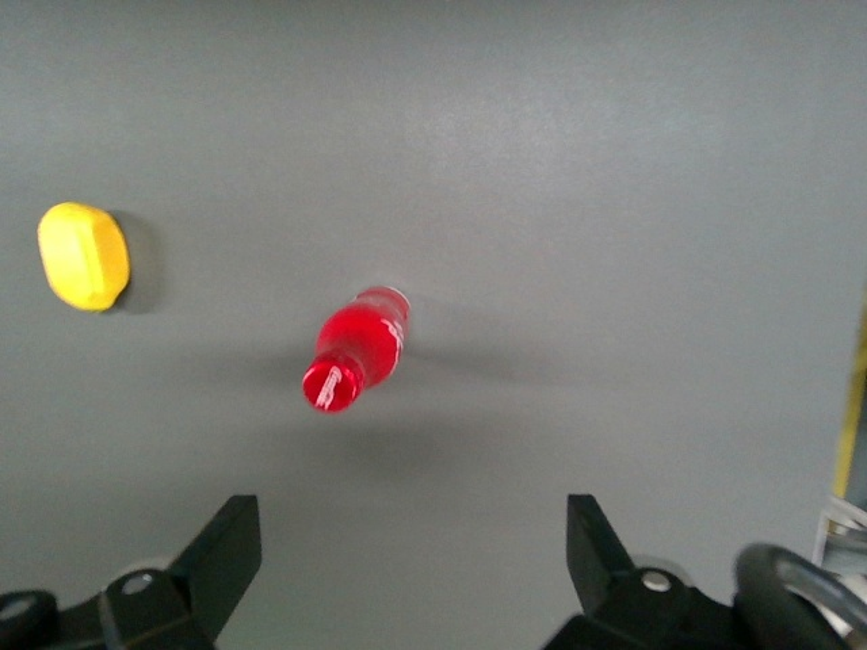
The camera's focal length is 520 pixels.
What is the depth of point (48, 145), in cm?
39.8
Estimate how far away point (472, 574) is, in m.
0.473
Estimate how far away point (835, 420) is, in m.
0.444
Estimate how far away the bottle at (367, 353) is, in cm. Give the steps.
Real size: about 4.9 cm
Edge pixels: (318, 335), (396, 364)
Size in the image = sqrt((396 - 318)^2 + (364 - 335)^2) = 83 px
Distance = focal length * real size / size in the image = 520 * 4.9 / 83 = 30.7 cm
